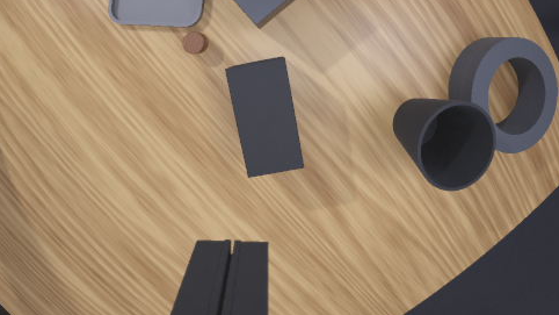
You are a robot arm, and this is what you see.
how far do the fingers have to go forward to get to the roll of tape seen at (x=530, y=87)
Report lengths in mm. Approx. 221 mm
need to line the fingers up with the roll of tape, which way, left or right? Right
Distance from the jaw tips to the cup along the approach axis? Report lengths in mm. Approx. 217 mm
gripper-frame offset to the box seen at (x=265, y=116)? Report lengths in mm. Right 7 mm / up 13 mm / forward 183 mm
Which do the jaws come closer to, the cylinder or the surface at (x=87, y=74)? The cylinder
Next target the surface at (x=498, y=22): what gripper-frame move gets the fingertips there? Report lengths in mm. Right 252 mm / up 110 mm / forward 243 mm
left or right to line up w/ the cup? Right
